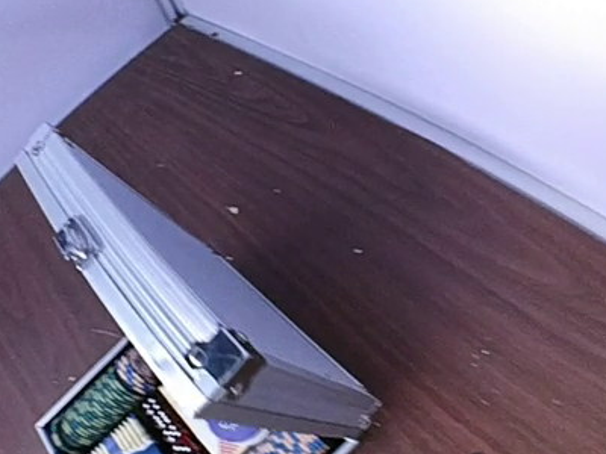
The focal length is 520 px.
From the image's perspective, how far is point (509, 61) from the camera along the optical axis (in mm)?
370

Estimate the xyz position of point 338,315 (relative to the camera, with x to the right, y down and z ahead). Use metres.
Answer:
(0.030, 0.074, 0.428)

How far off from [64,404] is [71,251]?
267 millimetres

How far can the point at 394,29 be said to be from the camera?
1.468 ft

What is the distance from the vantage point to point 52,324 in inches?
19.66

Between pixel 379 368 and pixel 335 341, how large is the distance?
45 mm

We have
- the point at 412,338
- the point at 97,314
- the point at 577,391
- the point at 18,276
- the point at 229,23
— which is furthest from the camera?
the point at 229,23

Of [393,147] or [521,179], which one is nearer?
[521,179]

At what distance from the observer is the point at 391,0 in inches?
16.51

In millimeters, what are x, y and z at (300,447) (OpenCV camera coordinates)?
(-1, 154, 337)

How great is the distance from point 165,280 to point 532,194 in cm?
36.2

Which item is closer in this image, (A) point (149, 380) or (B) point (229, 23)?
(A) point (149, 380)

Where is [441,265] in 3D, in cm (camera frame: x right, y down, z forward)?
(11.8, 3.3, 42.6)

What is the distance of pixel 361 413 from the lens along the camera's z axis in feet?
1.049

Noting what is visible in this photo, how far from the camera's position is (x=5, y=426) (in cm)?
44.7

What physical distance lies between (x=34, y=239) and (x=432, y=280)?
1.528 feet

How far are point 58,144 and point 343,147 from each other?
31.7 cm

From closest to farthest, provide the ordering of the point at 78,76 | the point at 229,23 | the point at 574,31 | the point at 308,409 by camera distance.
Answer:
the point at 308,409 < the point at 574,31 < the point at 229,23 < the point at 78,76

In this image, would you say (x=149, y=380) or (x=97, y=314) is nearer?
(x=149, y=380)

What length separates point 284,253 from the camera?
47.4 centimetres

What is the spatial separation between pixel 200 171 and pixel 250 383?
0.404 m

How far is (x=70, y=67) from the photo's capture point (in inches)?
28.33

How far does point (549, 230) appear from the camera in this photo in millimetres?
414
